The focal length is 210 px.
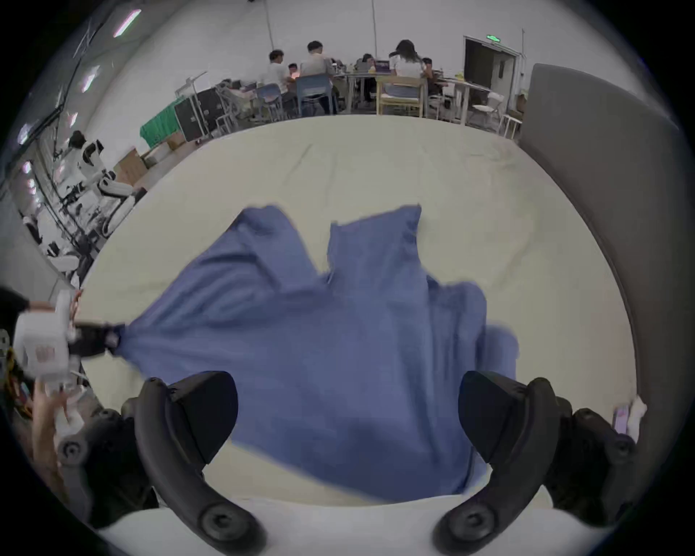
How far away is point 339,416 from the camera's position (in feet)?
0.638

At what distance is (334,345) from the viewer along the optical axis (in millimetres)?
243

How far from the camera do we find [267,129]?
909mm

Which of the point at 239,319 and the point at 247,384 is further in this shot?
the point at 239,319

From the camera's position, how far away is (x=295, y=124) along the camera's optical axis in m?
0.883

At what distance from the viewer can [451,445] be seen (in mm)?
160

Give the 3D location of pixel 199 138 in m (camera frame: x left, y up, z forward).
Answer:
(3.468, 3.282, 3.264)

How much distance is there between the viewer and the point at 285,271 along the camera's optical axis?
31.3 centimetres

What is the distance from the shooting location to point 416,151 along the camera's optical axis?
539 mm

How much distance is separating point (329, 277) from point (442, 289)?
0.534 ft

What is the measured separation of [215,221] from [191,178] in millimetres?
515

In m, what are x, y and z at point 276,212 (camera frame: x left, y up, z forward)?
(0.149, 0.138, 0.404)

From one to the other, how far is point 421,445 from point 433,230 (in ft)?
1.063

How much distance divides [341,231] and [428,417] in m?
0.307

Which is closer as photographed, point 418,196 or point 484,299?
point 484,299

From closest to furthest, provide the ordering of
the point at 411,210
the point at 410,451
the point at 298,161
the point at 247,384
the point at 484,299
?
the point at 410,451
the point at 247,384
the point at 484,299
the point at 411,210
the point at 298,161

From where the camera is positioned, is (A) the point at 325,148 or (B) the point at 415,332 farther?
(A) the point at 325,148

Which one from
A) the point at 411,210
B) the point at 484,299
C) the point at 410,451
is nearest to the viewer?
the point at 410,451

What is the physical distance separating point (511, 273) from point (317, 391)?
1.126 ft

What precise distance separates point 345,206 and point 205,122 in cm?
546.0

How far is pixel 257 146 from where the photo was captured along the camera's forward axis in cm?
72.0

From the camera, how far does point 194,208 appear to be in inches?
18.98

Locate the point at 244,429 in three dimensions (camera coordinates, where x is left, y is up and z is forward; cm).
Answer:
(12.4, -18.2, 18.5)
